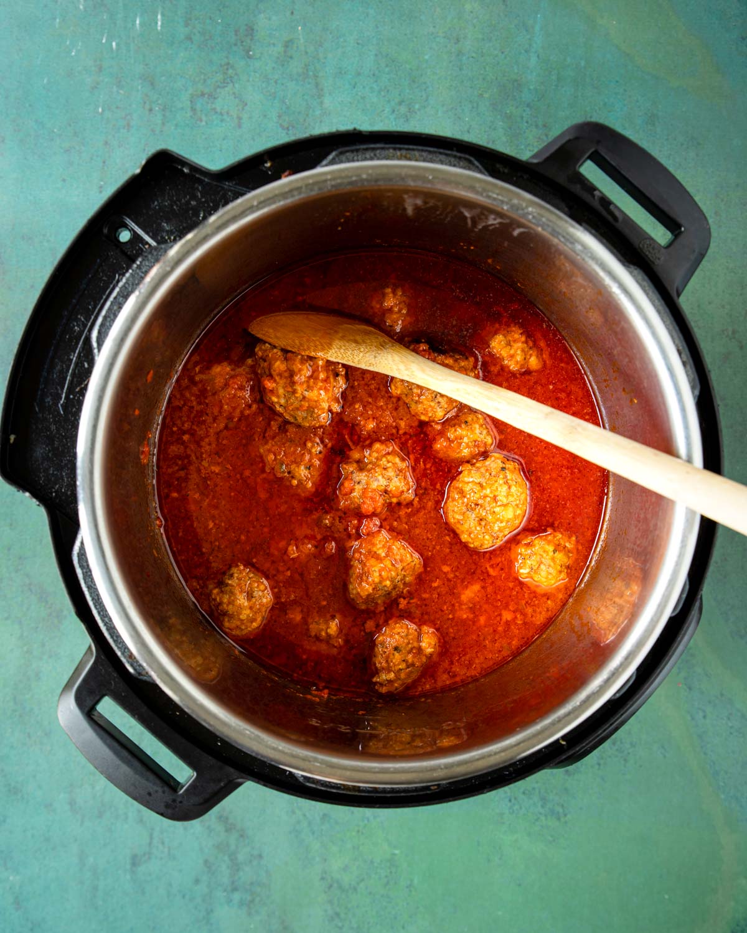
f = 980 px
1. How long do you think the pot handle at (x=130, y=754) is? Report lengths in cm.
~7cm
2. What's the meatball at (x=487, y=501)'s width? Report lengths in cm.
~4cm
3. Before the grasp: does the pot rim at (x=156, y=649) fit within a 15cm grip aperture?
nope
